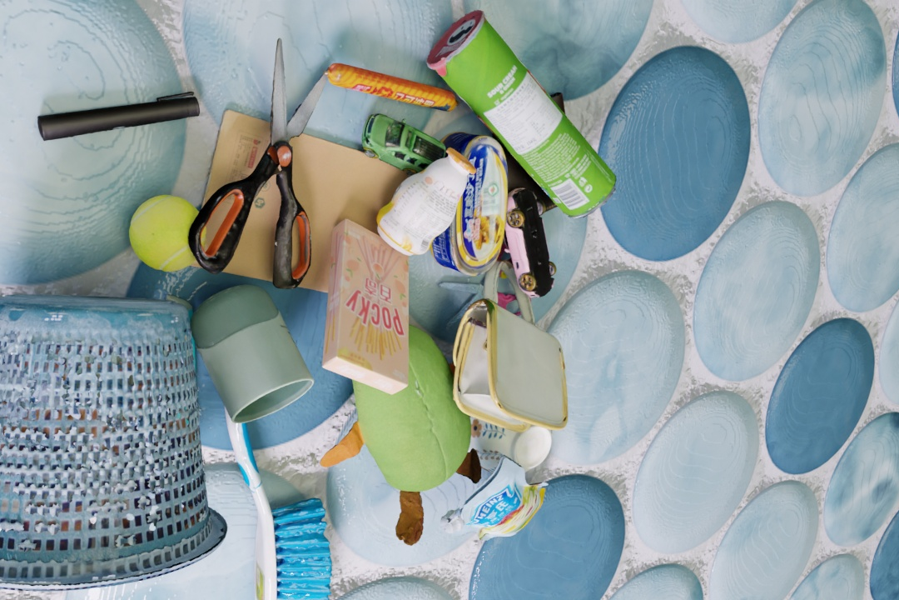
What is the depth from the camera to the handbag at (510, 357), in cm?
84.3
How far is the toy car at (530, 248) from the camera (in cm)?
83.8
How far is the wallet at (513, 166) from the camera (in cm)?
85.4
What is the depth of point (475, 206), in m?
0.784
